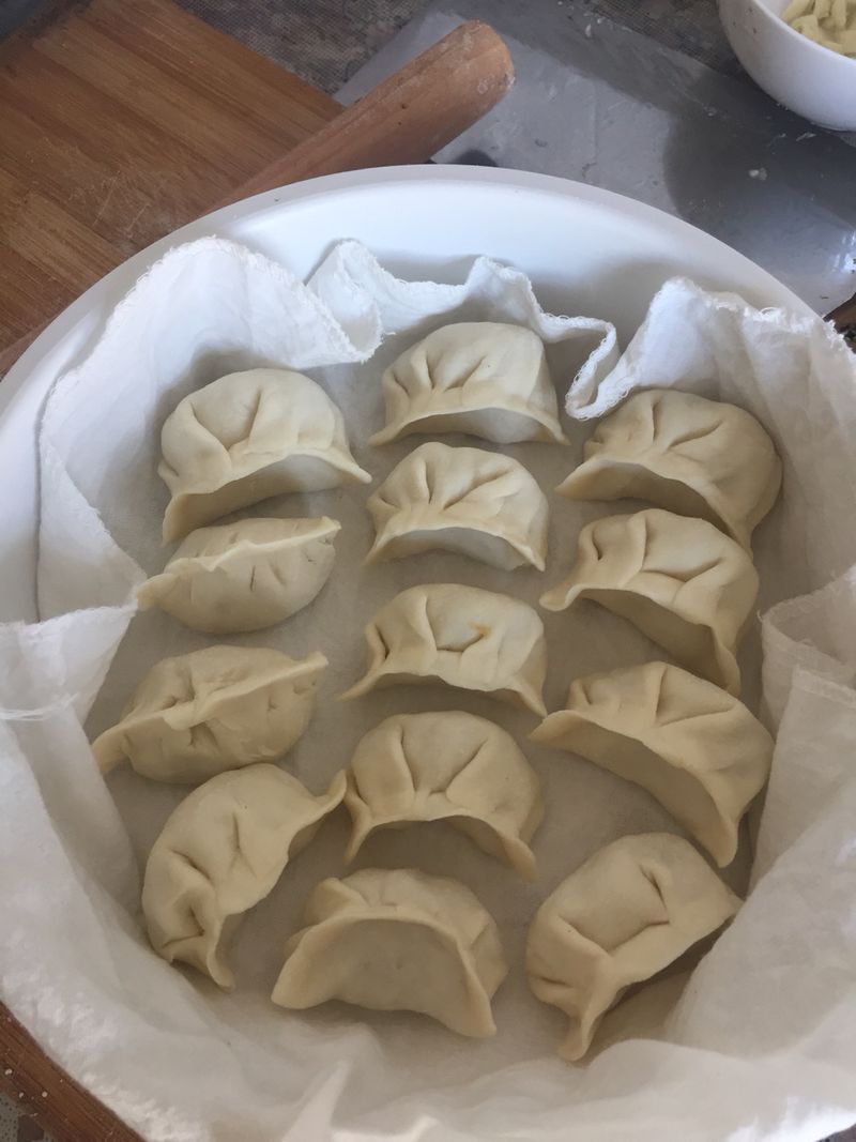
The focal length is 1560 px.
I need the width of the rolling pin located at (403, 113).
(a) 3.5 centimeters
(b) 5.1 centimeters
a

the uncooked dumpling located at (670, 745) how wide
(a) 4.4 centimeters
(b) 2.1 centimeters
a

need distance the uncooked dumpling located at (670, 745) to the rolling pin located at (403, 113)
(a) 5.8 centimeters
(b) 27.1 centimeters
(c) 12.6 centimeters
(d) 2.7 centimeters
b

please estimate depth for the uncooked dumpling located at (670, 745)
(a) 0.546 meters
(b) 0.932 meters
a

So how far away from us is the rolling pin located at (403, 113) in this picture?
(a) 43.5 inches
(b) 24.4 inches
b

